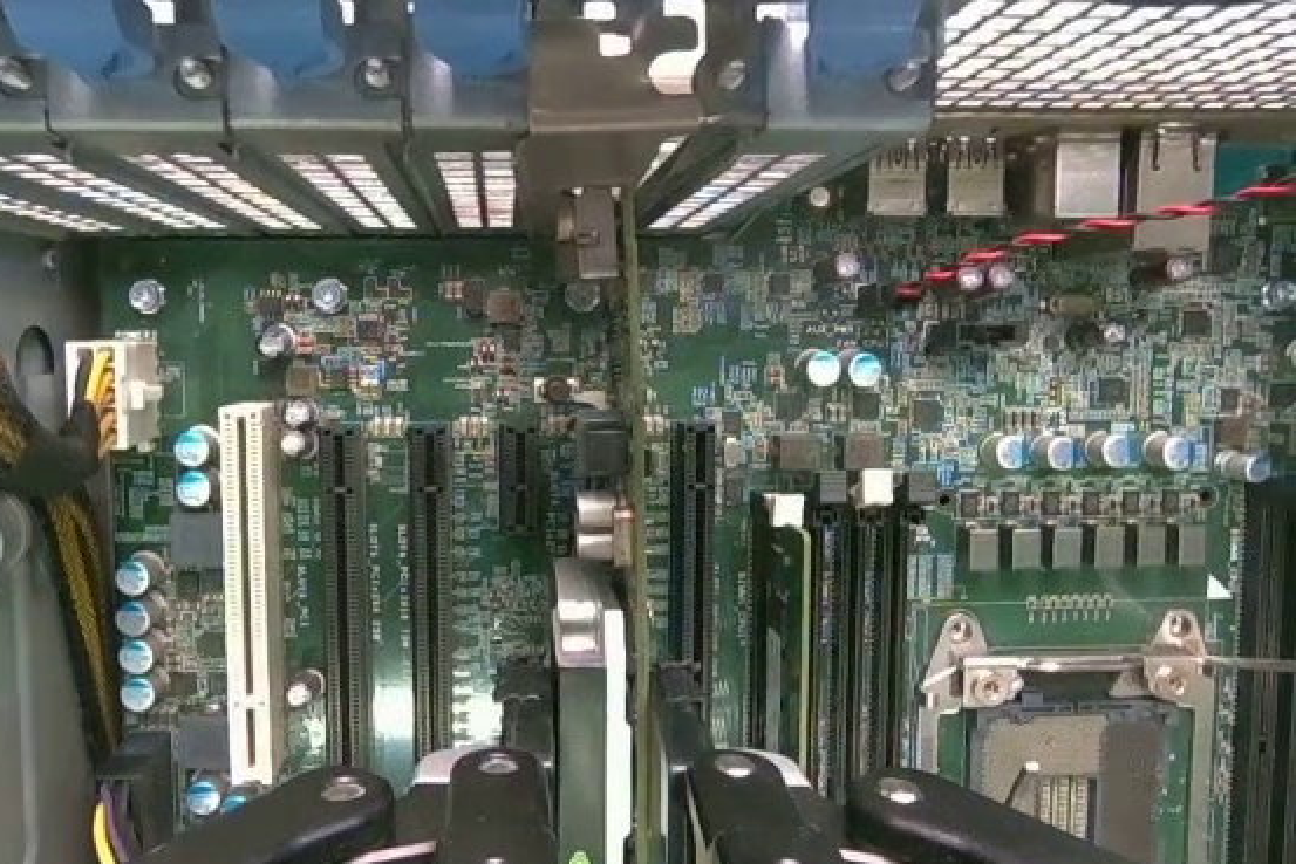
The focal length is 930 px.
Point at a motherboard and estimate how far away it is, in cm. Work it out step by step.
Position in the image: (945, 511)
Endpoints: (113, 478), (1239, 547)
Apparent span = √((1239 - 113)² + (547 - 478)²) = 1128 px
True span ≈ 27.5 cm
Depth = focal length · true span / apparent span = 930 · 27.5 / 1128 = 22.7 cm
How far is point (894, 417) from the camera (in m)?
0.221
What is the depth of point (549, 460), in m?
0.218
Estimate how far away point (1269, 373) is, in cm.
22.5
